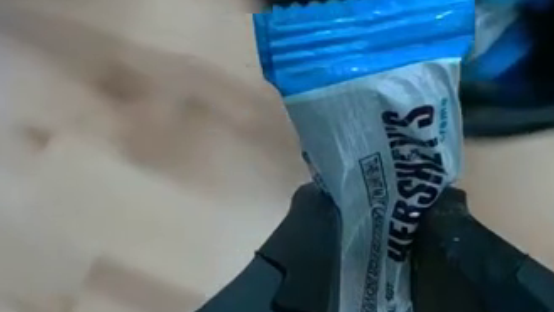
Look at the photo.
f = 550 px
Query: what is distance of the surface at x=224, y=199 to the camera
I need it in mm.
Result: approx. 269mm
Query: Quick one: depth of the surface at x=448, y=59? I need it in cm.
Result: approx. 8.1cm
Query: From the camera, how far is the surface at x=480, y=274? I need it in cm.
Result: approx. 6.9cm
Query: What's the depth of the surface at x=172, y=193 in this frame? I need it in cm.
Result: approx. 27.4cm
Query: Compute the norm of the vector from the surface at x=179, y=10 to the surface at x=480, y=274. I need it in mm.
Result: approx. 232mm
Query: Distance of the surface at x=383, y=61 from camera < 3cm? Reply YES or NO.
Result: NO
